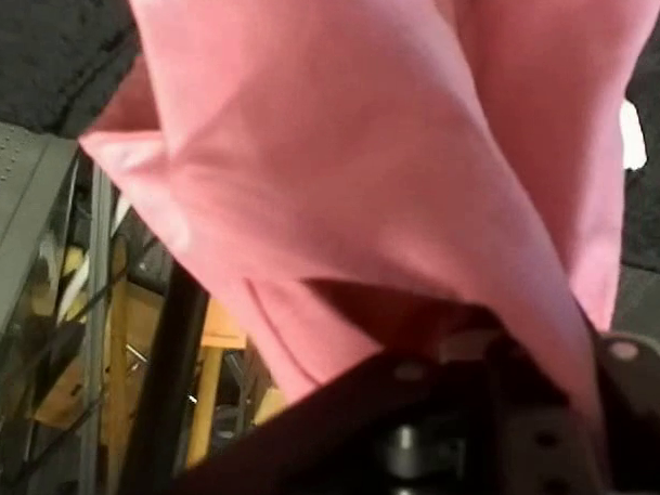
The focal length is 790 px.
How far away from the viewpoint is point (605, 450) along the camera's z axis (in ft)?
0.378

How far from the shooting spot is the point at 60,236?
69.73 inches

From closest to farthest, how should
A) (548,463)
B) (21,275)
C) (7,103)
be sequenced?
1. (548,463)
2. (7,103)
3. (21,275)

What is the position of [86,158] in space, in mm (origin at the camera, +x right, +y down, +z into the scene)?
(-499, -184, 1662)

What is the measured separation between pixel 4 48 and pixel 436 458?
0.567 meters

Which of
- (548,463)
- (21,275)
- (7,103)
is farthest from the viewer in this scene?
(21,275)

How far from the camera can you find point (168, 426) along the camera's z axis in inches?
17.62

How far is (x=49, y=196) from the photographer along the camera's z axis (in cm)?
144.2

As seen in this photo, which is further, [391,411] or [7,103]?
[7,103]

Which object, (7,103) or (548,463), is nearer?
(548,463)

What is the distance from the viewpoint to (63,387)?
2121mm

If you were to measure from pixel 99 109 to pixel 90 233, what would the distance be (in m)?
1.203

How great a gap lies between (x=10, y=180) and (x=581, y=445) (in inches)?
58.06

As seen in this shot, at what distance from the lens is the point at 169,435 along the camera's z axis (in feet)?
1.453

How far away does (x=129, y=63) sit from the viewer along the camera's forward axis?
0.596 m

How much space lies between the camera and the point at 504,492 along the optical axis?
0.088m

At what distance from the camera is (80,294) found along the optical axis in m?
1.971

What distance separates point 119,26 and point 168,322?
0.228 meters

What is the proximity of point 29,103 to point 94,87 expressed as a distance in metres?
0.056

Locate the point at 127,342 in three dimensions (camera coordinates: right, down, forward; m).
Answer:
(-0.458, 0.215, 1.855)

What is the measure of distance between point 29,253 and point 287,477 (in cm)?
133.6

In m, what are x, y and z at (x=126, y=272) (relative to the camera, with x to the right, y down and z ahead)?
(-0.489, 0.058, 1.959)
